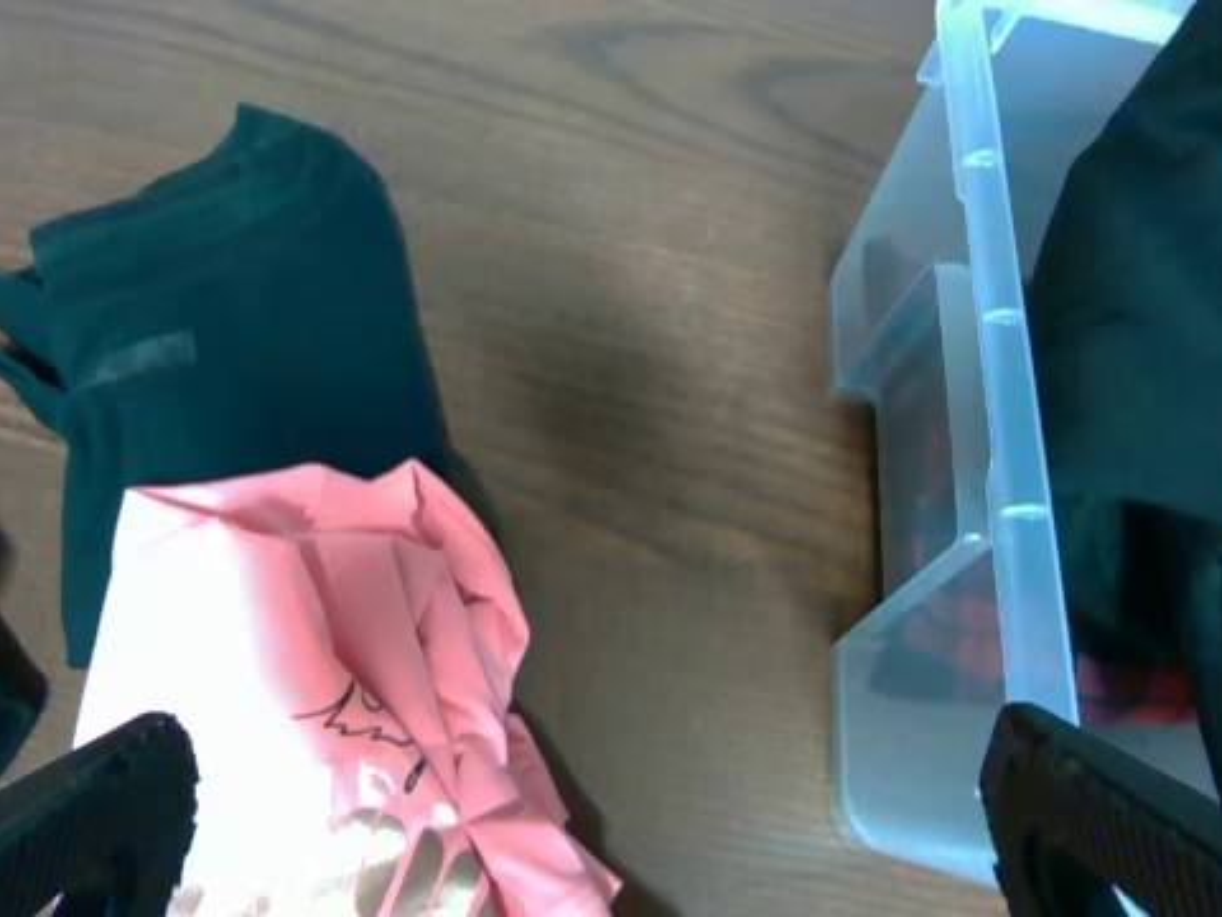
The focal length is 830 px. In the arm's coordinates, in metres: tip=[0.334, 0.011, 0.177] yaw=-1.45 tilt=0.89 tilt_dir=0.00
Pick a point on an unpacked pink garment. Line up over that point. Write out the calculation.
Unpacked pink garment: at (314, 622)
Going straight down, the gripper lands at: (488, 800)
Offset right in the image ≈ -0.048 m
Offset up in the image ≈ 0.041 m
Image right, in the arm's axes = (cos(yaw), sin(yaw)) = (cos(-1.45), sin(-1.45)) = (0.121, -0.993)
Image up, in the arm's axes = (-sin(yaw), cos(yaw)) = (0.993, 0.121)
Move = offset right × image right + offset up × image up = -0.048 × (0.121, -0.993) + 0.041 × (0.993, 0.121) = (0.035, 0.053) m
Target = tip + move = (0.334, 0.011) + (0.035, 0.053) = (0.369, 0.064) m
Distance to move = √(0.035² + 0.053²) = 0.064 m
Lined up already (within 0.02 m)? 0.064 ≥ 0.02, so no
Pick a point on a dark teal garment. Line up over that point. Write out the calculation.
Dark teal garment: at (217, 357)
Going straight down, the gripper lands at: (488, 800)
Offset right in the image ≈ -0.096 m
Offset up in the image ≈ 0.136 m
Image right, in the arm's axes = (cos(yaw), sin(yaw)) = (cos(-1.45), sin(-1.45)) = (0.121, -0.993)
Image up, in the arm's axes = (-sin(yaw), cos(yaw)) = (0.993, 0.121)
Move = offset right × image right + offset up × image up = -0.096 × (0.121, -0.993) + 0.136 × (0.993, 0.121) = (0.123, 0.112) m
Target = tip + move = (0.334, 0.011) + (0.123, 0.112) = (0.457, 0.123) m
Distance to move = √(0.123² + 0.112²) = 0.166 m
Lined up already (within 0.02 m)? 0.166 ≥ 0.02, so no
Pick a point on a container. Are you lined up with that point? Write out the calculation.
Container: at (1037, 62)
Going straight down, the gripper lands at: (488, 800)
Offset right in the image ≈ 0.149 m
Offset up in the image ≈ 0.201 m
Image right, in the arm's axes = (cos(yaw), sin(yaw)) = (cos(-1.45), sin(-1.45)) = (0.121, -0.993)
Image up, in the arm's axes = (-sin(yaw), cos(yaw)) = (0.993, 0.121)
Move = offset right × image right + offset up × image up = 0.149 × (0.121, -0.993) + 0.201 × (0.993, 0.121) = (0.218, -0.124) m
Target = tip + move = (0.334, 0.011) + (0.218, -0.124) = (0.552, -0.113) m
Distance to move = √(0.218² + (-0.124)²) = 0.251 m
Lined up (within 0.02 m)? 0.251 ≥ 0.02, so no
